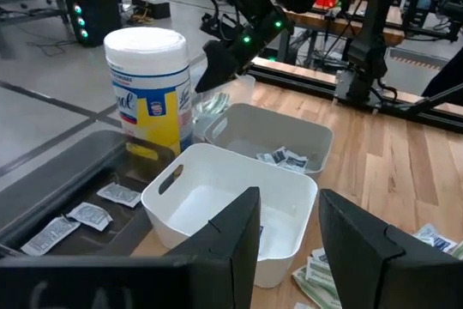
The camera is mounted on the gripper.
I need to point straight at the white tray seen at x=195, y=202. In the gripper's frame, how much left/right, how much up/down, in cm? Left 12.2 centimeters / down 15.3 centimeters.
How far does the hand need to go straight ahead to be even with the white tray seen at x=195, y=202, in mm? 273 millimeters.
